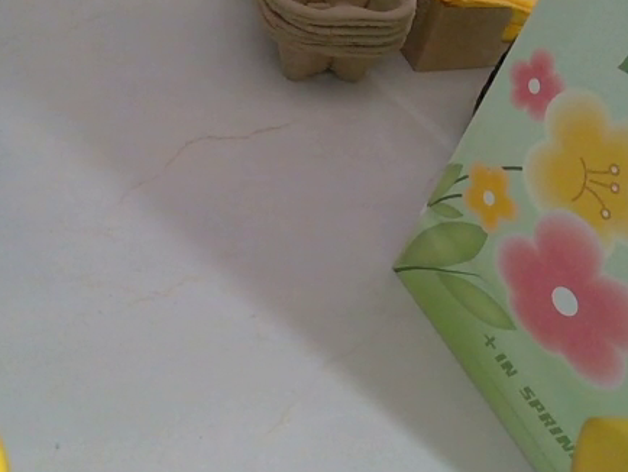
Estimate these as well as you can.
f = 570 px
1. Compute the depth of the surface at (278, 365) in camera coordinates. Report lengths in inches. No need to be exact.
It's 11 inches away.
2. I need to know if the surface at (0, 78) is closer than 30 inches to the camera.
Yes
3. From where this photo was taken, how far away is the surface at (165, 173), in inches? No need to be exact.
The depth is 13 inches.
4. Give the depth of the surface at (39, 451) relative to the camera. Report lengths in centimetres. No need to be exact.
Roughly 24 centimetres from the viewpoint.
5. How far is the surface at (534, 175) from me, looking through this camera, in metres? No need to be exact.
0.22 metres, roughly.
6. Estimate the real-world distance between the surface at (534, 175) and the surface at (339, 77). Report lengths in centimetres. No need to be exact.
Roughly 24 centimetres.
